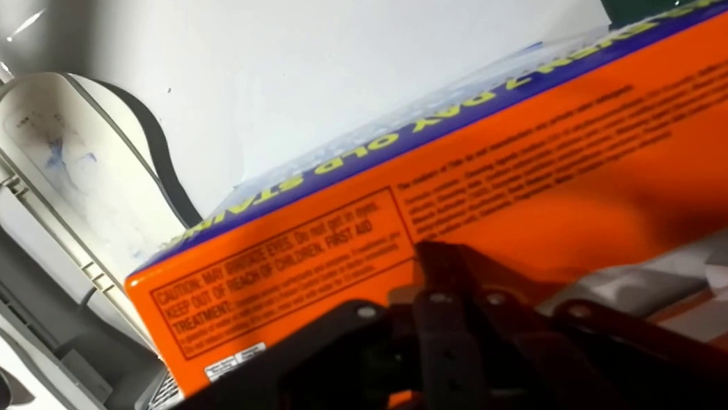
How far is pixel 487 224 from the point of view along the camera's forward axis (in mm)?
160

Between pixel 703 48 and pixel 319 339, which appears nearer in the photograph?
pixel 319 339

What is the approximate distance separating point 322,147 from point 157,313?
0.28 m

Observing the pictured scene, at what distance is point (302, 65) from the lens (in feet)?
1.37

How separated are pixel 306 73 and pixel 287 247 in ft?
0.95

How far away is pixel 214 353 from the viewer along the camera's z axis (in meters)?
0.16

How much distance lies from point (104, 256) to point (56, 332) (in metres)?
0.12

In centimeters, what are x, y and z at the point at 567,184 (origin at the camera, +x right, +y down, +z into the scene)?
(6.2, -0.6, 15.9)

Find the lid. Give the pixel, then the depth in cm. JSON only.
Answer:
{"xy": [75, 146], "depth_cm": 38.6}

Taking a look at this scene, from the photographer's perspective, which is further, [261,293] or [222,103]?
[222,103]

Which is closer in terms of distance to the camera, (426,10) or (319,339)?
(319,339)

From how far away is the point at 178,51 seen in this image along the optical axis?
1.329 ft

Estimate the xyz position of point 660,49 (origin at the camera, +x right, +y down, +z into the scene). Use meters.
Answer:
(0.087, -0.045, 0.154)

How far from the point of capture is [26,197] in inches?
15.46

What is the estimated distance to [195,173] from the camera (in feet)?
1.38

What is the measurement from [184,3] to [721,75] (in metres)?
0.37

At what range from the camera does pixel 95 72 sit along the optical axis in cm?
40.0

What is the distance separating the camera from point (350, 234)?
15.7 centimetres
